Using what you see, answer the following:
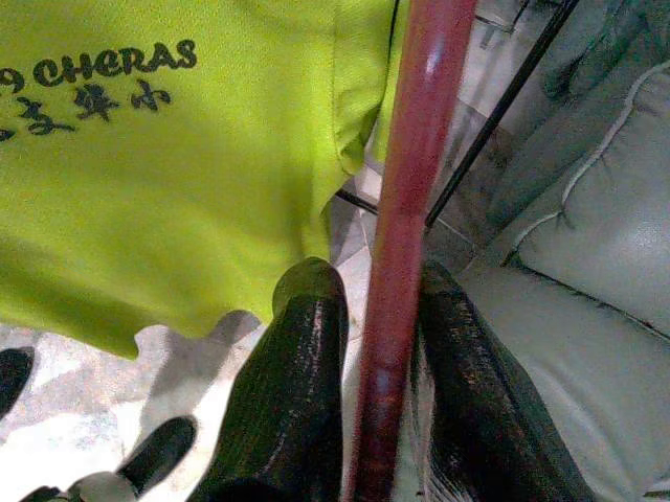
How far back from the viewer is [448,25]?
2.34 inches

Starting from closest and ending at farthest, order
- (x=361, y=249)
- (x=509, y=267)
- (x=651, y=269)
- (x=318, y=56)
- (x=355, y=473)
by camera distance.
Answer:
(x=355, y=473) < (x=318, y=56) < (x=651, y=269) < (x=509, y=267) < (x=361, y=249)

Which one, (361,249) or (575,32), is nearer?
(575,32)

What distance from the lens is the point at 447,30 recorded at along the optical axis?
6.0 cm

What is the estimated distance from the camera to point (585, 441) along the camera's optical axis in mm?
314

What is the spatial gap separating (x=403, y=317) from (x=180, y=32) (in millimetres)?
183

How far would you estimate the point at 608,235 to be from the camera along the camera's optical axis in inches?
11.93

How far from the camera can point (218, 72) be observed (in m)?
0.209

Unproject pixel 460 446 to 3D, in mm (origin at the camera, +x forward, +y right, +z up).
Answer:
(60, 18, -28)

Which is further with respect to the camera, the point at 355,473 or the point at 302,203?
the point at 302,203

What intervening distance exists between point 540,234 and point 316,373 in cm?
32.8

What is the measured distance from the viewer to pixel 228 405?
0.211ft

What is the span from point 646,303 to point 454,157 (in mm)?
549

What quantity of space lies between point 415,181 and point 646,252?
311 millimetres

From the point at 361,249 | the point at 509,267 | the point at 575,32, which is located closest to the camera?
the point at 509,267

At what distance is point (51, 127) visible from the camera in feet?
0.684

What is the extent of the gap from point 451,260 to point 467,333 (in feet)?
2.406

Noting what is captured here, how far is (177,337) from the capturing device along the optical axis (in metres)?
0.699

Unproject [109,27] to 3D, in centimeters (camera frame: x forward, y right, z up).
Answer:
(18.3, -9.8, 9.5)

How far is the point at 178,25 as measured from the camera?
190 millimetres

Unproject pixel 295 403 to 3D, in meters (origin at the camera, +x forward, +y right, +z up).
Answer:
(0.059, -0.006, -0.022)

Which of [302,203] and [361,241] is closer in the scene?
[302,203]

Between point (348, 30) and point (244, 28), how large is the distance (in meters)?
0.051
